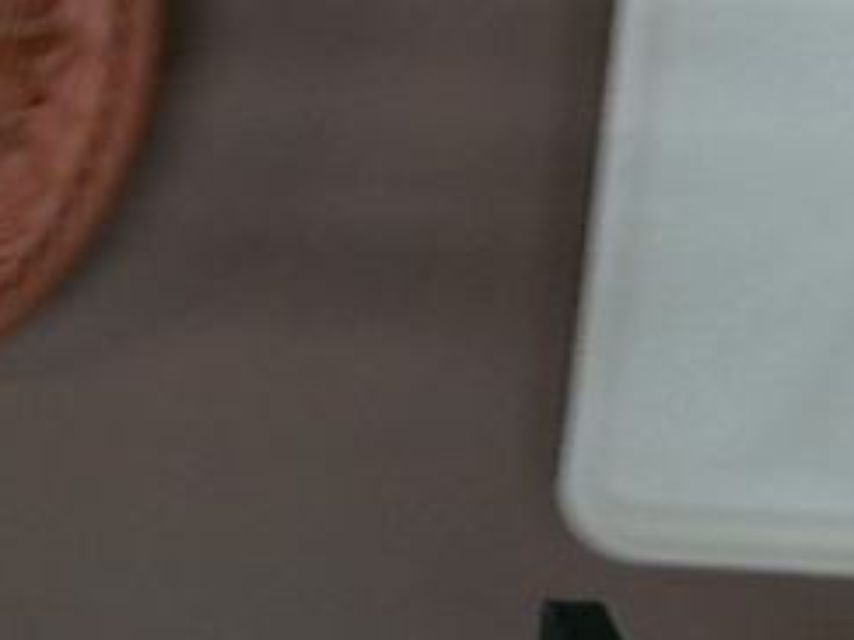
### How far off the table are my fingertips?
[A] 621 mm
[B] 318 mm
B

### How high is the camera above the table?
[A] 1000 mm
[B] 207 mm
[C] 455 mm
C

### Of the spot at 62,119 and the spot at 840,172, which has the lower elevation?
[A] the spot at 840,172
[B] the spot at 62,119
A

